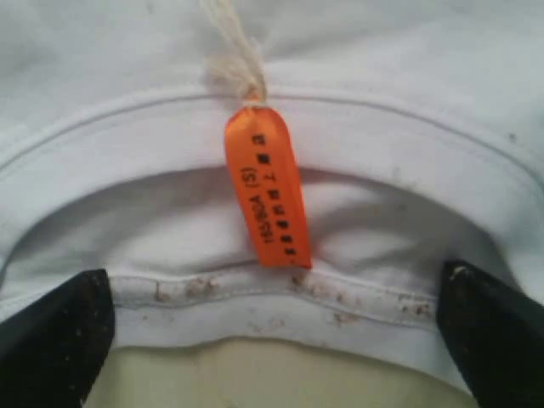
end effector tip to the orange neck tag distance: 4.2 cm.
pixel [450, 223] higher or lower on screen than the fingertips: Higher.
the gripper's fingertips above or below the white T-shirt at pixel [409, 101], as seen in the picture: Below.
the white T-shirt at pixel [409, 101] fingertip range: 6.4 cm.
